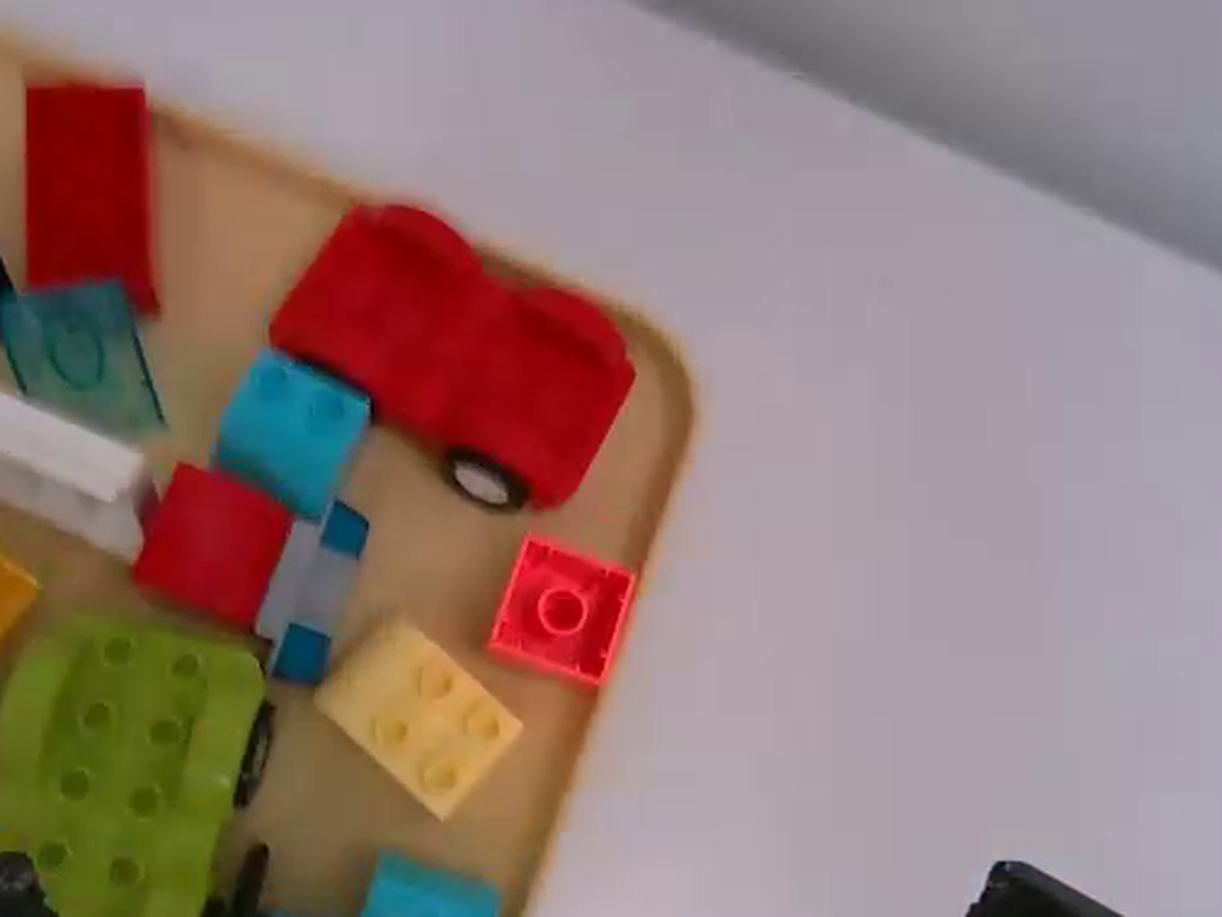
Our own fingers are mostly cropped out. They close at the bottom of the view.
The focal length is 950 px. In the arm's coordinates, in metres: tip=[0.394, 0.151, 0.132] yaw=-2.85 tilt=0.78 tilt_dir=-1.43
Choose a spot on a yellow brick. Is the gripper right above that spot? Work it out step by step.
Yellow brick: at (425, 719)
Spot straight below the gripper: (420, 888)
Offset right in the image ≈ 0.001 m
Offset up in the image ≈ 0.041 m
Image right, in the arm's axes = (cos(yaw), sin(yaw)) = (cos(-2.85), sin(-2.85)) = (-0.958, -0.287)
Image up, in the arm's axes = (-sin(yaw), cos(yaw)) = (0.287, -0.958)
Move = offset right · image right + offset up · image up = 0.001 · (-0.958, -0.287) + 0.041 · (0.287, -0.958) = (0.011, -0.040) m
Goal = tip + move = (0.394, 0.151) + (0.011, -0.040) = (0.405, 0.111) m
Distance to move = √(0.011² + (-0.040)²) = 0.041 m
Lined up (within 0.02 m)? 0.041 ≥ 0.02, so no
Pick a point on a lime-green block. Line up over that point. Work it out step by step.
Lime-green block: at (134, 728)
Spot straight below the gripper: (420, 888)
Offset right in the image ≈ -0.068 m
Offset up in the image ≈ 0.036 m
Image right, in the arm's axes = (cos(yaw), sin(yaw)) = (cos(-2.85), sin(-2.85)) = (-0.958, -0.287)
Image up, in the arm's axes = (-sin(yaw), cos(yaw)) = (0.287, -0.958)
Move = offset right · image right + offset up · image up = -0.068 · (-0.958, -0.287) + 0.036 · (0.287, -0.958) = (0.075, -0.015) m
Goal = tip + move = (0.394, 0.151) + (0.075, -0.015) = (0.469, 0.136) m
Distance to move = √(0.075² + (-0.015)²) = 0.076 m
Lined up before moving (within 0.02 m)? 0.076 ≥ 0.02, so no
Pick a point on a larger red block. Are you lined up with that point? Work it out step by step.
Larger red block: at (86, 129)
Spot straight below the gripper: (420, 888)
Offset right in the image ≈ -0.098 m
Offset up in the image ≈ 0.199 m
Image right, in the arm's axes = (cos(yaw), sin(yaw)) = (cos(-2.85), sin(-2.85)) = (-0.958, -0.287)
Image up, in the arm's axes = (-sin(yaw), cos(yaw)) = (0.287, -0.958)
Move = offset right · image right + offset up · image up = -0.098 · (-0.958, -0.287) + 0.199 · (0.287, -0.958) = (0.151, -0.163) m
Goal = tip + move = (0.394, 0.151) + (0.151, -0.163) = (0.545, -0.012) m
Distance to move = √(0.151² + (-0.163)²) = 0.222 m
Lined up (within 0.02 m)? 0.222 ≥ 0.02, so no
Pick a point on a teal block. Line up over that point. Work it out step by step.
Teal block: at (76, 348)
Spot straight below the gripper: (420, 888)
Offset right in the image ≈ -0.092 m
Offset up in the image ≈ 0.132 m
Image right, in the arm's axes = (cos(yaw), sin(yaw)) = (cos(-2.85), sin(-2.85)) = (-0.958, -0.287)
Image up, in the arm's axes = (-sin(yaw), cos(yaw)) = (0.287, -0.958)
Move = offset right · image right + offset up · image up = -0.092 · (-0.958, -0.287) + 0.132 · (0.287, -0.958) = (0.126, -0.100) m
Goal = tip + move = (0.394, 0.151) + (0.126, -0.100) = (0.520, 0.051) m
Distance to move = √(0.126² + (-0.100)²) = 0.161 m
Lined up before moving (within 0.02 m)? 0.161 ≥ 0.02, so no
